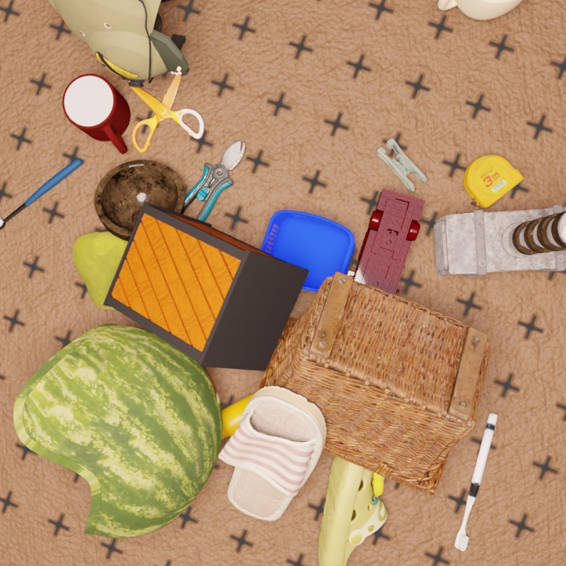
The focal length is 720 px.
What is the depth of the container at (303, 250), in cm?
95.1
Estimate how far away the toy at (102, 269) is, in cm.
100.0
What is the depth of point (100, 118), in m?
0.946
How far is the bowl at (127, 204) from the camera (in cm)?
98.3
